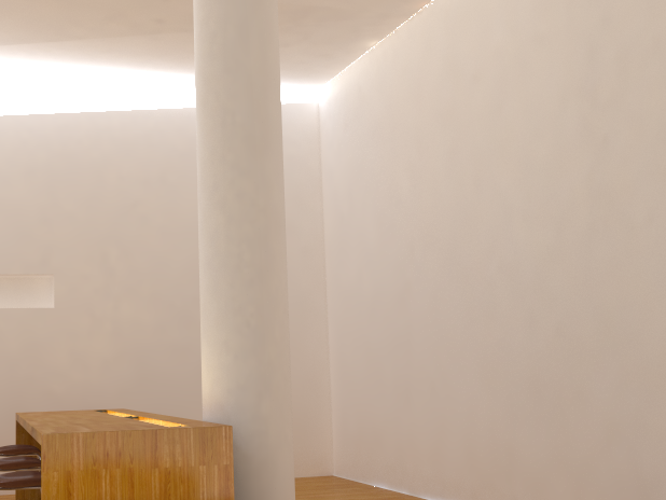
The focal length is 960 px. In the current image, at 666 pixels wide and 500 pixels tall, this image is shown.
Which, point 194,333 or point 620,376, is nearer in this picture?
point 620,376

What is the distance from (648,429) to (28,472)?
2770 millimetres

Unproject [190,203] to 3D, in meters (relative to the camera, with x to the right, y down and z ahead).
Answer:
(-1.16, -0.38, 7.69)

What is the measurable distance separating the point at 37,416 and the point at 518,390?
2.81m

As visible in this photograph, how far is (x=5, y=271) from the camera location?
280 inches

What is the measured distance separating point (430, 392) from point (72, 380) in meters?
2.79

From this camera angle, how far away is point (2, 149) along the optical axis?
23.7 ft

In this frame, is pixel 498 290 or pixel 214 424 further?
pixel 498 290

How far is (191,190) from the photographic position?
7708mm

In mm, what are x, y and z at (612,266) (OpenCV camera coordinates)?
(1263, 75, 4473)

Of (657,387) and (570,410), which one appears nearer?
(657,387)

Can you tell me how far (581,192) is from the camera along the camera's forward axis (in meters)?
4.70

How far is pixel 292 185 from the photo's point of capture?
316 inches

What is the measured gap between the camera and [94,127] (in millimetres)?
7501

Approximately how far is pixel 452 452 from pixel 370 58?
2.96 metres

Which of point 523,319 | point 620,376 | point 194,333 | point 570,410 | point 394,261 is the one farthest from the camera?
point 194,333

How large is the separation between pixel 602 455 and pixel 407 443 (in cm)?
213

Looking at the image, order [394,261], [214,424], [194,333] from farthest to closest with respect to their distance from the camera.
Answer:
1. [194,333]
2. [394,261]
3. [214,424]

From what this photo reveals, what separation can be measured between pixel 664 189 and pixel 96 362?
181 inches

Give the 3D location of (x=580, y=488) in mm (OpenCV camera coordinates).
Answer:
(1172, 1138, 4693)

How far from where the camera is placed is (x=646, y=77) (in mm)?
4265

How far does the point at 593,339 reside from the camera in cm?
460

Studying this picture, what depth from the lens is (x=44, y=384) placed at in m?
7.10
